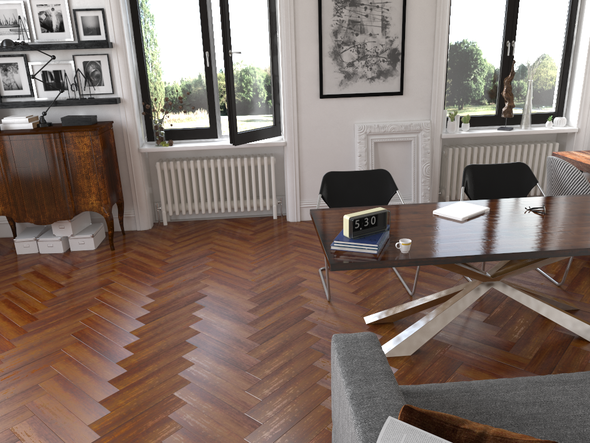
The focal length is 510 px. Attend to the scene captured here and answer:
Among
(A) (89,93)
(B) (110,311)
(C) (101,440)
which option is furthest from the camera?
(A) (89,93)

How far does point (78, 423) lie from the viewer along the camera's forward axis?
2673 millimetres

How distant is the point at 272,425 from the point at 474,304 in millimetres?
1902

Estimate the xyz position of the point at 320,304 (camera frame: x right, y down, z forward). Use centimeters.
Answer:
(19, 54, 385)

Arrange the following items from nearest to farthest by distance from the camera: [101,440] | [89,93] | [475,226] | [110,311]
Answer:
[101,440], [475,226], [110,311], [89,93]

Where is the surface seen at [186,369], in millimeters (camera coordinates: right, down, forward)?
(-661, 831, 3107)

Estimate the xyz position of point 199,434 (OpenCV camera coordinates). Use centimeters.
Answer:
(-48, 101, 257)

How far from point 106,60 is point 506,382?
4.61 meters

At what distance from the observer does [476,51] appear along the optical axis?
5605mm

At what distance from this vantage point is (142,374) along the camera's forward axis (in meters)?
3.07

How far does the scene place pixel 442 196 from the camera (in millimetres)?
6044

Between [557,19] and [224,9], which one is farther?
[557,19]

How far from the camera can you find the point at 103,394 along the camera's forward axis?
2.90m

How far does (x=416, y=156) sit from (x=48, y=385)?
4.15m

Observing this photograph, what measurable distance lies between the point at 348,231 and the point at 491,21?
397 cm

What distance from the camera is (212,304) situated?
3902mm

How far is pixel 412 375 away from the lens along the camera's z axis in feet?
9.76

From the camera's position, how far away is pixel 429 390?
2.23 m

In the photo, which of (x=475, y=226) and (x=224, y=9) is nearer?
(x=475, y=226)

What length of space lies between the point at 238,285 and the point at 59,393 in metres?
1.64

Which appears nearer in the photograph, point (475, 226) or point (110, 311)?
point (475, 226)

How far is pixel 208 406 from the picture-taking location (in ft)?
9.08

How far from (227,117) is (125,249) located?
13.6ft
